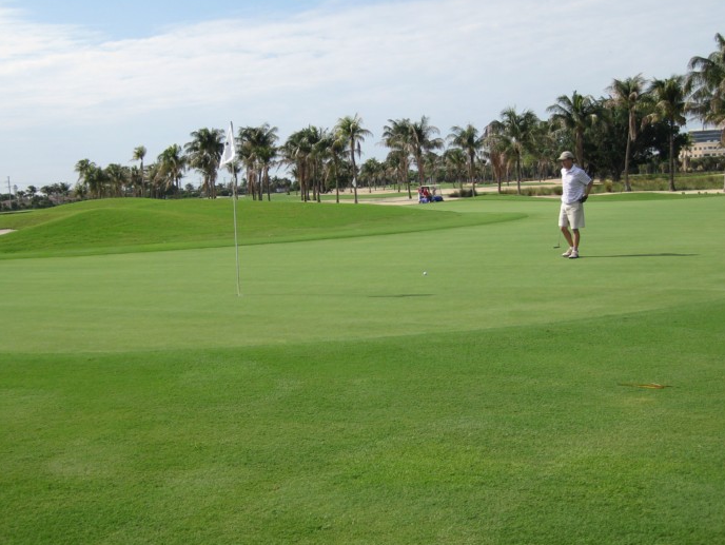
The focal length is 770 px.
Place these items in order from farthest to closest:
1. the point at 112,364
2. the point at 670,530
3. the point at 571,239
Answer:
the point at 571,239, the point at 112,364, the point at 670,530

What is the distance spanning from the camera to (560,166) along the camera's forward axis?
11.4 m

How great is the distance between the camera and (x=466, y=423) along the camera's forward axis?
4.72 metres

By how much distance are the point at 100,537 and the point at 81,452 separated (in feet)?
3.60

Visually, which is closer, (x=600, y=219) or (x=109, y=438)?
(x=109, y=438)

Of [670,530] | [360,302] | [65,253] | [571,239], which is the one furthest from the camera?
[65,253]

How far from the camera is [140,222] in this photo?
117 feet

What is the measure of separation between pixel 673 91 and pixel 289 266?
1000 cm

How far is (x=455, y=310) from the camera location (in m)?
8.97

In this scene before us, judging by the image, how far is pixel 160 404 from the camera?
5.40 m

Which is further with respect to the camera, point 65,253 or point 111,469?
point 65,253

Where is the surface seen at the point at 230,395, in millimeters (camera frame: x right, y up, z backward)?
(-961, -896, -5590)

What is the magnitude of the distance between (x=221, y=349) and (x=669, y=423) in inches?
162

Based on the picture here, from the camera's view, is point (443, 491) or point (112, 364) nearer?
point (443, 491)

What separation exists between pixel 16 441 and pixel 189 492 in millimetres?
1448

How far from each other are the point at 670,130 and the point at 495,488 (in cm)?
541

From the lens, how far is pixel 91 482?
3.96 m

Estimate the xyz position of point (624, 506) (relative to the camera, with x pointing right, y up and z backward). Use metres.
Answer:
(1.16, -1.04, -3.40)

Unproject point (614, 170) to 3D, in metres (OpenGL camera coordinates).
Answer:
(4.41, 1.78, -13.37)

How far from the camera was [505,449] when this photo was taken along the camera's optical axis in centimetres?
422

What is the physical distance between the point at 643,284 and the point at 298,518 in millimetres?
7483

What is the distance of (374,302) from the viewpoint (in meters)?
10.1

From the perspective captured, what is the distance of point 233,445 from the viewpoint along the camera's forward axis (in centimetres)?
449
